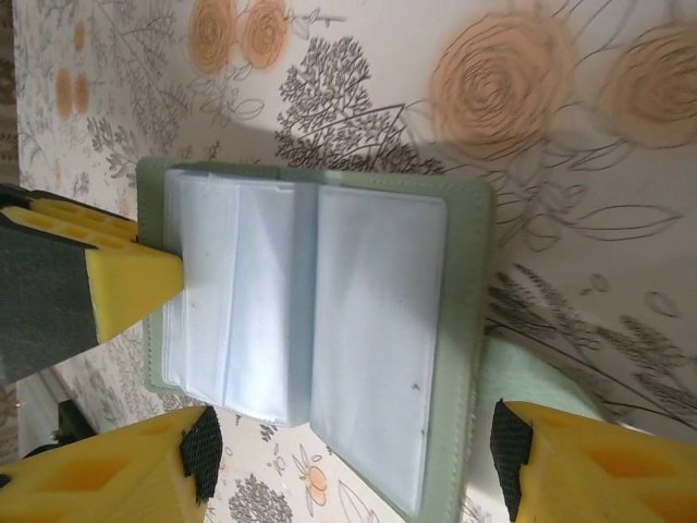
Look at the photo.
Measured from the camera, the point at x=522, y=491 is 80 millimetres away.
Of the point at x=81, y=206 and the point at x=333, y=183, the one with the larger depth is the point at x=81, y=206.
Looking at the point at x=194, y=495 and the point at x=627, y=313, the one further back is the point at x=627, y=313.
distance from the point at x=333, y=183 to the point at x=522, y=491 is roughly 104 millimetres
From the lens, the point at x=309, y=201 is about 150 millimetres away.
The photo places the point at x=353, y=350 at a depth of 143 millimetres.
